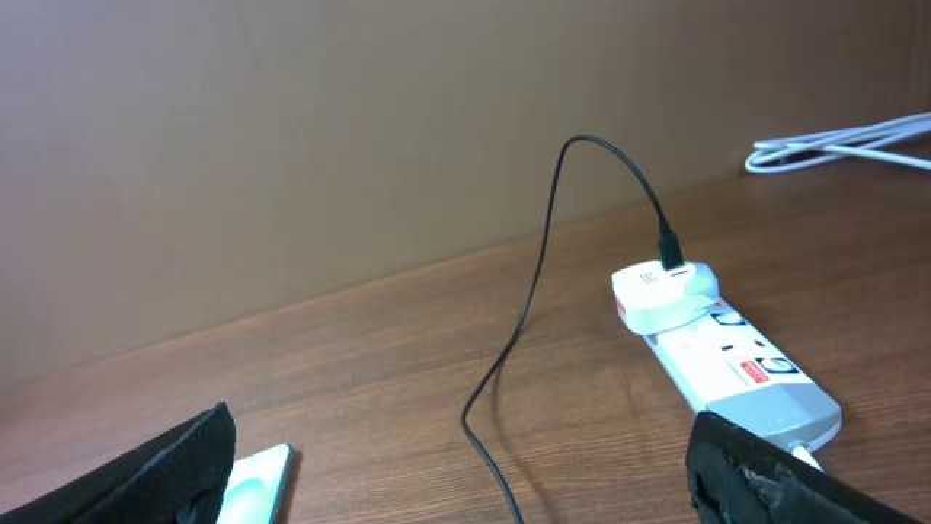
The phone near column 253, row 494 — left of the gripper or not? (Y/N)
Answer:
Y
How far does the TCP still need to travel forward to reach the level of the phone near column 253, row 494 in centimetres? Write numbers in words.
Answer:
Eighteen centimetres
